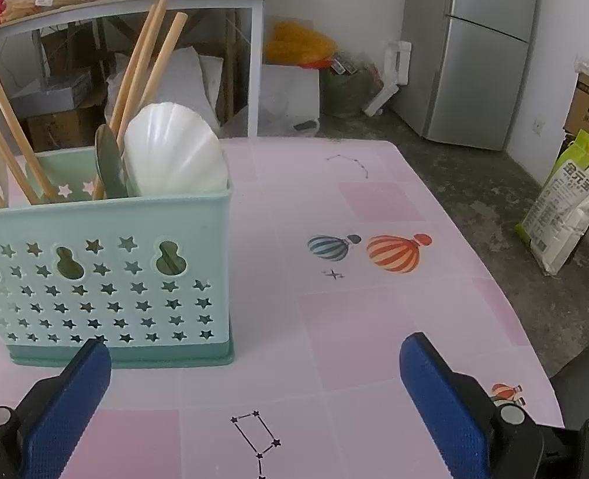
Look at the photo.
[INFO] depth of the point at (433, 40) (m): 1.630
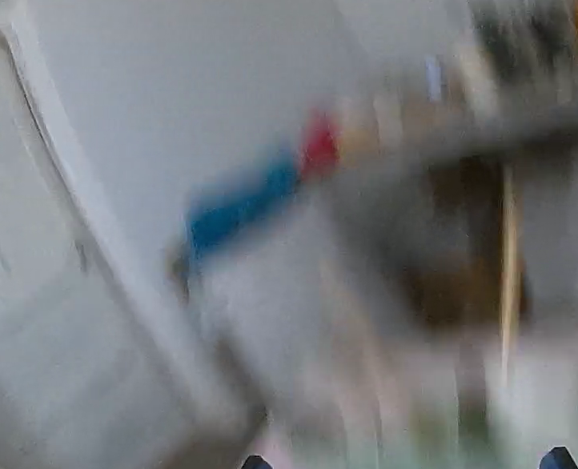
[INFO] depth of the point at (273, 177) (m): 1.377
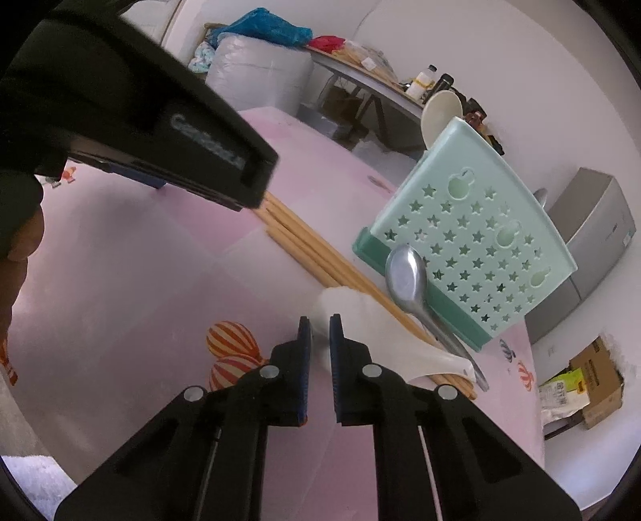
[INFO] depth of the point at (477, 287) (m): 0.182
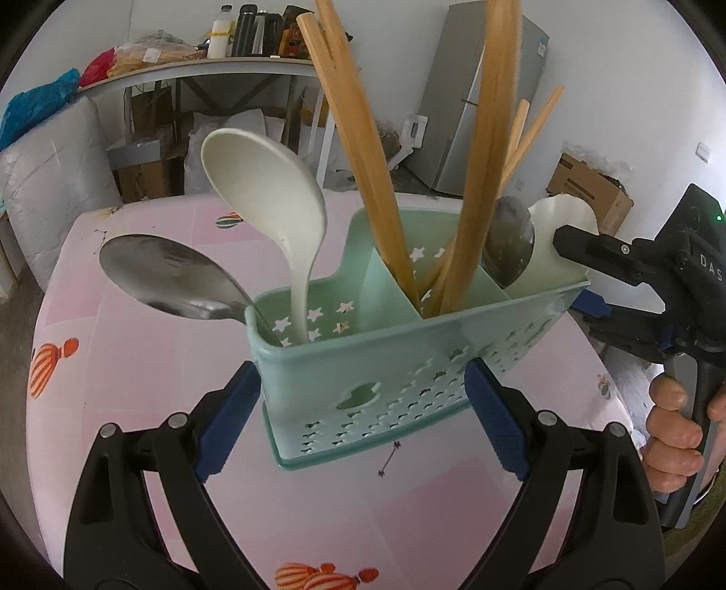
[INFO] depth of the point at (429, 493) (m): 0.152
